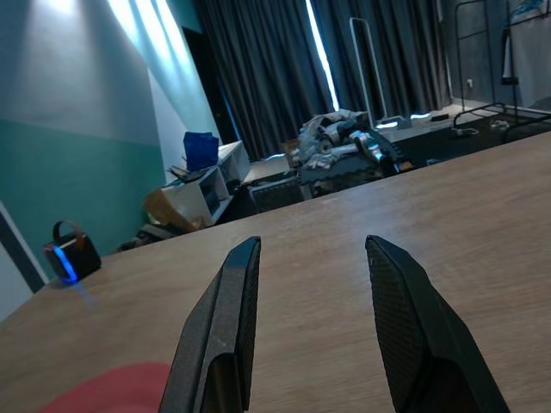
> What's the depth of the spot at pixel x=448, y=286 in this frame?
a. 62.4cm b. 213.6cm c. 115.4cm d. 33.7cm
d. 33.7cm
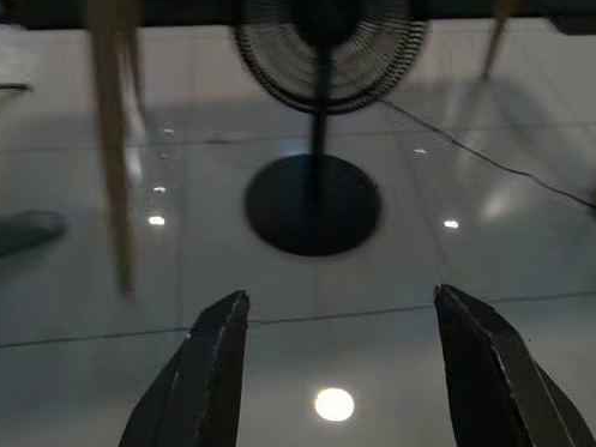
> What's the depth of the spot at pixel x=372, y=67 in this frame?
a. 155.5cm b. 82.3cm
b. 82.3cm
